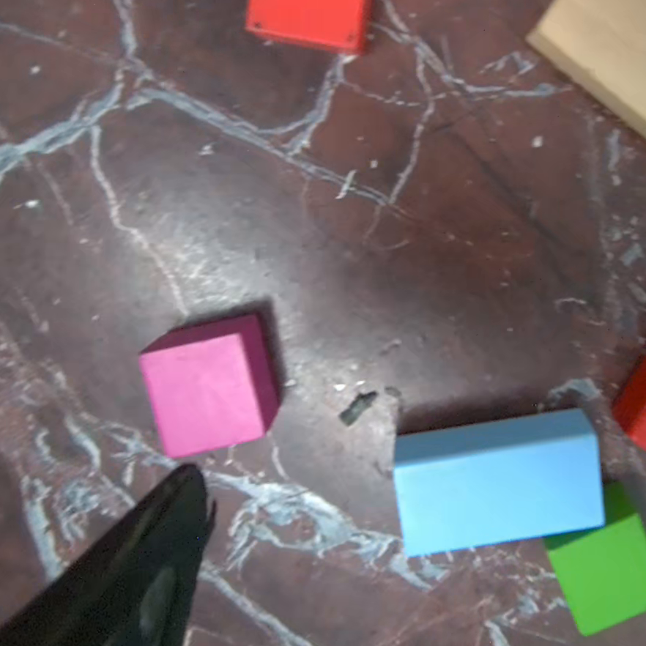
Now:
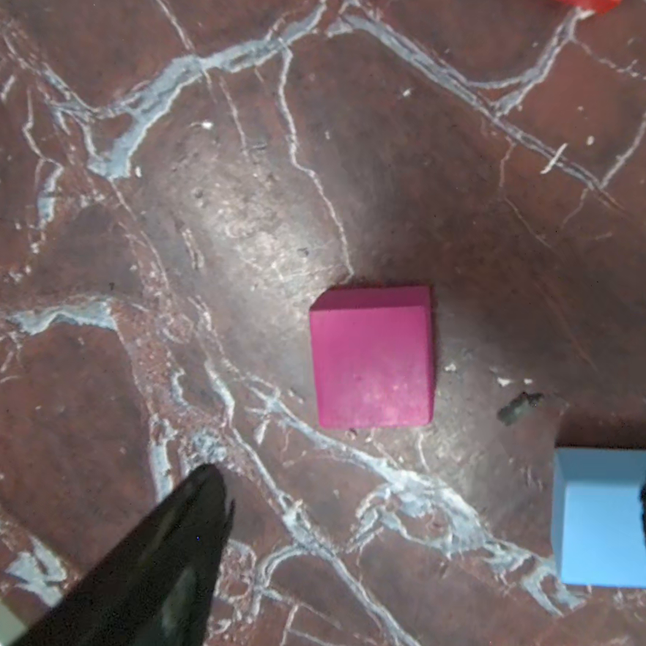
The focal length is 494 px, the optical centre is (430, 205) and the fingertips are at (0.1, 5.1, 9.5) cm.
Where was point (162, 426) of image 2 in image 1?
[34, 486]
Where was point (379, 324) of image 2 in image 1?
[208, 356]
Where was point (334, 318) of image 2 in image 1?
[166, 358]
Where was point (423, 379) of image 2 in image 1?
[255, 399]
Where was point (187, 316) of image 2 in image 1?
[42, 379]
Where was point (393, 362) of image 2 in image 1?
[221, 388]
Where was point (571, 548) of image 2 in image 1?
[407, 523]
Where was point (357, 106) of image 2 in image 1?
[166, 166]
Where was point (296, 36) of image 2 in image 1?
[100, 113]
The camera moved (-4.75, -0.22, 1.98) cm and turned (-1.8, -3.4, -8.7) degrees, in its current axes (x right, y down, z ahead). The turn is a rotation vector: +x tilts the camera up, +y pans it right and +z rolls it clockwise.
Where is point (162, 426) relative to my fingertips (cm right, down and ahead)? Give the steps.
Match in image 1: (34, 486)
Lens distortion: small
Without the rotation = (34, 486) rotated by (1.8, 3.4, 8.7) degrees = (51, 397)
Parallax in x = 51 − 162 = -111 px
Pixels from centre = 51 − 430 = -379 px
Depth = (focal length × move right − pixels from centre × move ahead) / parallax = (494 × (-4.75) − (-379) × 1.98) / (-111) = (-2346.5 − (-750.42)) / (-111) = -1596.08 / (-111) = 14.4 cm
Right of the camera ≈ -7.8 cm
Down from the camera ≈ 6.0 cm
From the fingertips = (right, down, depth) − fingertips = (-7.8, 6.0, 14.4) − (0.1, 5.1, 9.5) = (-7.9, 0.9, 4.9) cm
Between the fingers? no
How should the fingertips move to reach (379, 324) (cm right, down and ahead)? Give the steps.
Match in image 1: (208, 356)
Lens distortion: small
Without the rotation = (208, 356) rotated by (1.8, 3.4, 8.7) degrees = (226, 304)
Parallax in x = 226 − 379 = -153 px
Pixels from centre = 226 − 430 = -204 px
Depth = (focal length × move right − pixels from centre × move ahead) / parallax = (494 × (-4.75) − (-204) × 1.98) / (-153) = (-2346.5 − (-403.92)) / (-153) = -1942.58 / (-153) = 12.7 cm
Right of the camera ≈ -1.3 cm
Down from the camera ≈ 2.8 cm
From the fingertips = (right, down, depth) − fingertips = (-1.3, 2.8, 12.7) − (0.1, 5.1, 9.5) = (-1.4, -2.3, 3.2) cm
Between the fingers? no
